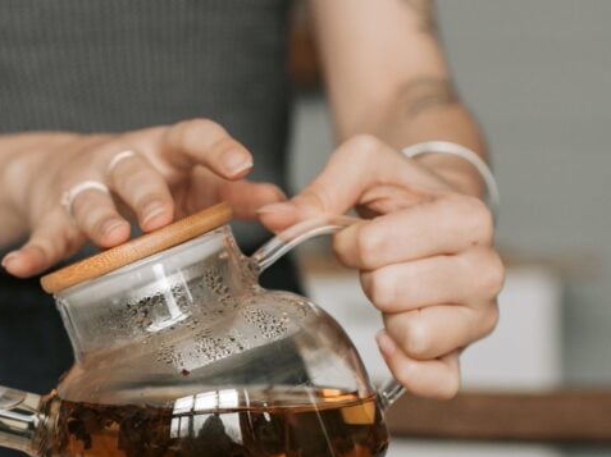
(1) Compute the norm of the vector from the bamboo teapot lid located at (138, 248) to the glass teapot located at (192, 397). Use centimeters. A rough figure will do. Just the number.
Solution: 6
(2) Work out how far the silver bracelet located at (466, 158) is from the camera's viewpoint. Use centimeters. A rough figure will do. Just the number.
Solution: 104
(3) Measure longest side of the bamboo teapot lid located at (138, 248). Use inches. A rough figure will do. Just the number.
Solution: 3
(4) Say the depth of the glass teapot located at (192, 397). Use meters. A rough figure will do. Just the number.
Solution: 0.78
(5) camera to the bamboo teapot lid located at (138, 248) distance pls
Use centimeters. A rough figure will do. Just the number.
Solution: 77
